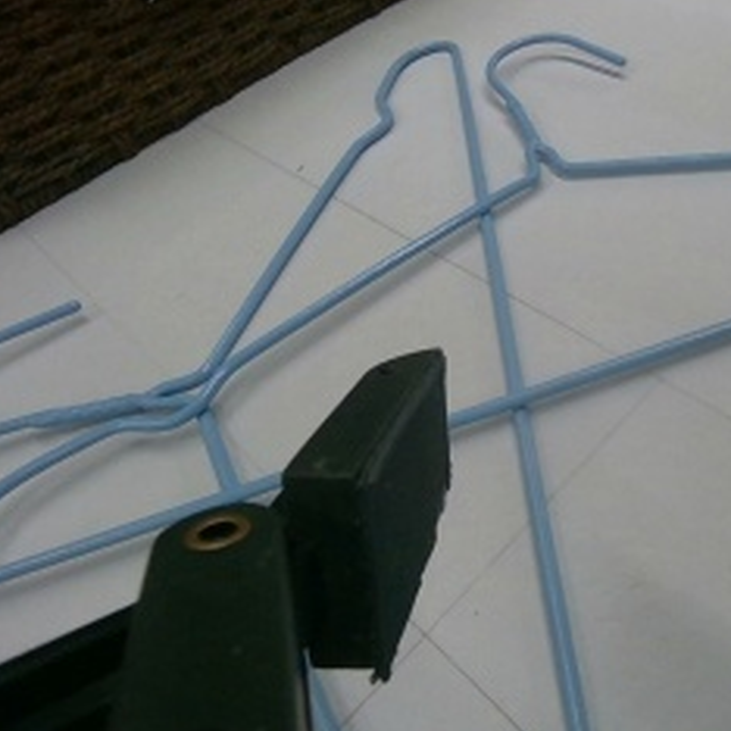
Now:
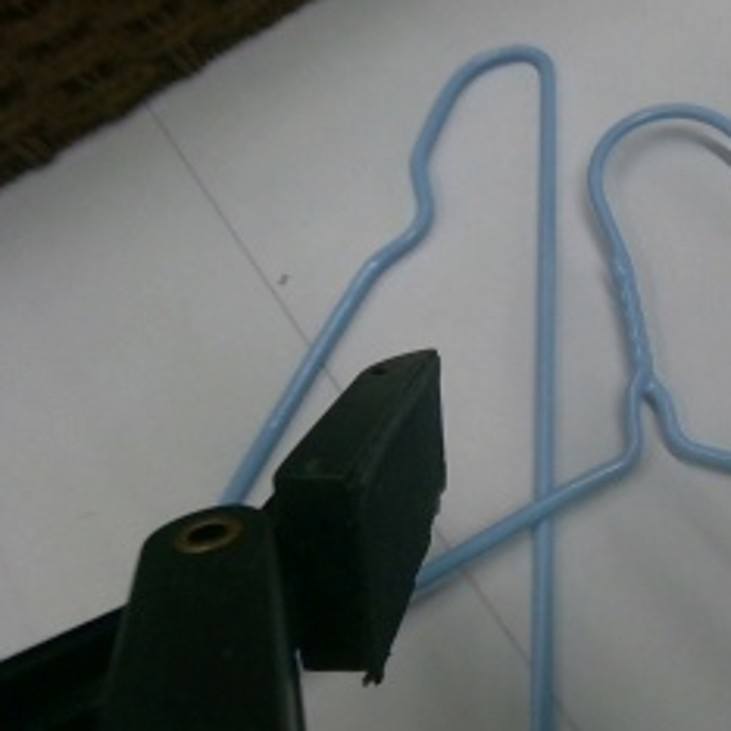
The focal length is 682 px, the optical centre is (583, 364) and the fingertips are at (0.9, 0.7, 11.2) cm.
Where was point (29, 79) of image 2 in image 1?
[126, 94]
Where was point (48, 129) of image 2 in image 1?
[135, 128]
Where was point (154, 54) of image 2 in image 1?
[202, 81]
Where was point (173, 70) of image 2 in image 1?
[214, 92]
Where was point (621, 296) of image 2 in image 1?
[515, 115]
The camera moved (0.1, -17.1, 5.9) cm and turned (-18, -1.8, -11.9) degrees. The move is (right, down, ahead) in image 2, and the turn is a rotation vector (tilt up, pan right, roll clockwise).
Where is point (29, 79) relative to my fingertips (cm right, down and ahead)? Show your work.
Match in image 1: (126, 94)
Lens distortion: small
Corrected for the turn = (126, 94) rotated by (18, 1.8, 11.9) degrees = (159, -305)
Parallax in y = -305 − 79 = -384 px
Pixels from centre = -305 − 364 = -669 px
Depth = (focal length × move down − pixels from centre × move ahead) ÷ parallax = (682 × (-17.1) − (-669) × 5.9) ÷ (-384) = (-11662.2 − (-3947.1)) ÷ (-384) = -7715.1 ÷ (-384) = 20.1 cm
Right of the camera ≈ -16.5 cm
Down from the camera ≈ -8.5 cm
Offset = (right, down, depth) − fingertips = (-16.5, -8.5, 20.1) − (0.9, 0.7, 11.2) = (-17.4, -9.2, 8.9) cm
Is that point where the fingertips would close? no
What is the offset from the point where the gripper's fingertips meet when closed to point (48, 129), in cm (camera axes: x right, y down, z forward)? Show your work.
Match in image 1: (135, 128)
Lens distortion: small
Corrected for the turn = (135, 128) rotated by (18, 1.8, 11.9) degrees = (169, -253)
Parallax in y = -253 − 129 = -382 px
Pixels from centre = -253 − 364 = -617 px
Depth = (focal length × move down − pixels from centre × move ahead) ÷ parallax = (682 × (-17.1) − (-617) × 5.9) ÷ (-382) = (-11662.2 − (-3640.3)) ÷ (-382) = -8021.9 ÷ (-382) = 21.0 cm
Right of the camera ≈ -16.6 cm
Down from the camera ≈ -7.4 cm
Offset = (right, down, depth) − fingertips = (-16.6, -7.4, 21.0) − (0.9, 0.7, 11.2) = (-17.5, -8.1, 9.8) cm
Is that point where the fingertips would close? no
